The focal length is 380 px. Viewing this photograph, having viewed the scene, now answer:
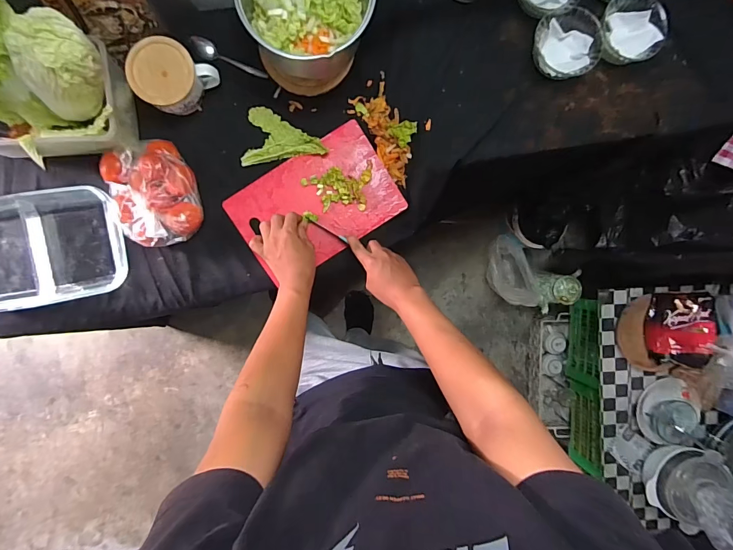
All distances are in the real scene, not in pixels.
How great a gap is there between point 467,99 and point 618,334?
2.708 feet

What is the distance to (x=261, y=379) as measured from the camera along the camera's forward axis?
1.361ft

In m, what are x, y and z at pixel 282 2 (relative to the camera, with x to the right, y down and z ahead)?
(-0.128, -0.416, 0.576)

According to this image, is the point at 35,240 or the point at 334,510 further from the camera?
the point at 35,240

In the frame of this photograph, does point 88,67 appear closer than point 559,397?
Yes

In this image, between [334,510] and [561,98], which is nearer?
[334,510]

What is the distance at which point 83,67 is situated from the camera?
49.9cm

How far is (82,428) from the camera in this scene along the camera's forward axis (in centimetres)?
134.5

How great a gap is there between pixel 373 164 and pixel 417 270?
2.803 ft

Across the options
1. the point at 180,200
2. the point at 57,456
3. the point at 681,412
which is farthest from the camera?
the point at 57,456

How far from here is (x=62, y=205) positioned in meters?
0.626

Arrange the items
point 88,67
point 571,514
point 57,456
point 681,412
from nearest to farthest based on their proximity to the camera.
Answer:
point 571,514 → point 88,67 → point 681,412 → point 57,456

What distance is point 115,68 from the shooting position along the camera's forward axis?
23.83 inches

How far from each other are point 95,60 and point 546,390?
1.565 m

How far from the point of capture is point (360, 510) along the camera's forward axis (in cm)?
29.5

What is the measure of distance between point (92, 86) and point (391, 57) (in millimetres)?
476

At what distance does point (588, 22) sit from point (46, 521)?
2.116 metres

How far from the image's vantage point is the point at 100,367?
4.454 feet

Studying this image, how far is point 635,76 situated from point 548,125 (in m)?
0.178

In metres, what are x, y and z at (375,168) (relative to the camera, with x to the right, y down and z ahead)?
(0.016, -0.190, 0.677)

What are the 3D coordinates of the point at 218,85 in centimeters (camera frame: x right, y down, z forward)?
(-25.1, -32.3, 64.3)

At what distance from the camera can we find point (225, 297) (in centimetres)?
67.5

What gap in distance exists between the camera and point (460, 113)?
2.172ft
